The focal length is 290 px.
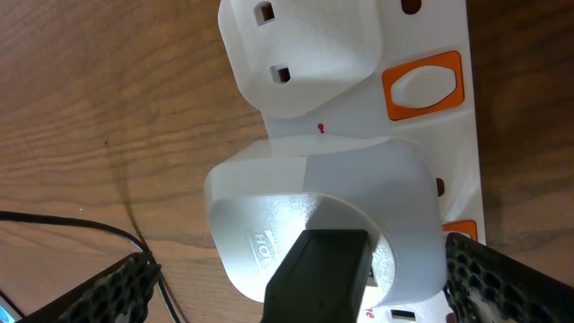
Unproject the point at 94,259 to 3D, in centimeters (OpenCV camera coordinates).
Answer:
(-16.6, 8.7, 25.2)

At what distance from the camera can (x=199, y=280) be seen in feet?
0.659

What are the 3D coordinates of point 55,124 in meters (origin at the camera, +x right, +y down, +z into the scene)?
(-0.158, -0.025, 0.198)

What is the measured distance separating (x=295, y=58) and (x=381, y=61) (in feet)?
0.082

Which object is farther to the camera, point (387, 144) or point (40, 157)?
point (40, 157)

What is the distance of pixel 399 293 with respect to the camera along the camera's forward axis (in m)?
0.071

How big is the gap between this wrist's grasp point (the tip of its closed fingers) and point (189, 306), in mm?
163

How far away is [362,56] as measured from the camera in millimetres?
80

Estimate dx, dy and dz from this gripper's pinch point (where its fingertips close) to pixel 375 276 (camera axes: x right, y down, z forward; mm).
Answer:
(22, -7, -26)

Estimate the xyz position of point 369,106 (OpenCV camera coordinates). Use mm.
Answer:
(26, -16, 87)

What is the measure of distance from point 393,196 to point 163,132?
0.134m

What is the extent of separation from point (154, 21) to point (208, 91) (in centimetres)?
4.1

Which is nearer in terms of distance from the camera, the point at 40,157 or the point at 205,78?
the point at 205,78

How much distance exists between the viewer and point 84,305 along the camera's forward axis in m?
0.068

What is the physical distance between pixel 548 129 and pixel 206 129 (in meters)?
0.136

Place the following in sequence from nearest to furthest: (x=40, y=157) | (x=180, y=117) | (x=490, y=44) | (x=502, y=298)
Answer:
1. (x=502, y=298)
2. (x=490, y=44)
3. (x=180, y=117)
4. (x=40, y=157)

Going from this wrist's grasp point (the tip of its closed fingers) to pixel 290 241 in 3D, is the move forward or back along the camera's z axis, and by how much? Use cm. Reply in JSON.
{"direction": "back", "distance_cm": 1.9}

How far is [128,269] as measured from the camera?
85mm

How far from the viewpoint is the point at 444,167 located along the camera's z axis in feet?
0.289

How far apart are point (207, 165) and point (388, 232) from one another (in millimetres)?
113

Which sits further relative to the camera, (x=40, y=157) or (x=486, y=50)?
(x=40, y=157)

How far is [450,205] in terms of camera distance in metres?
0.093

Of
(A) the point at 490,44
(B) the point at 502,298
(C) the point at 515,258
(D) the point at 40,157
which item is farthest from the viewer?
(D) the point at 40,157

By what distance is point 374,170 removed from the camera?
2.70 inches

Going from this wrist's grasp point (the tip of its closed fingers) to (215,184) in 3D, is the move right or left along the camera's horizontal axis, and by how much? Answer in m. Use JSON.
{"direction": "left", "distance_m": 0.020}

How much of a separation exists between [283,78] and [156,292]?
0.213 m

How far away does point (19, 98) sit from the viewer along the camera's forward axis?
0.666ft
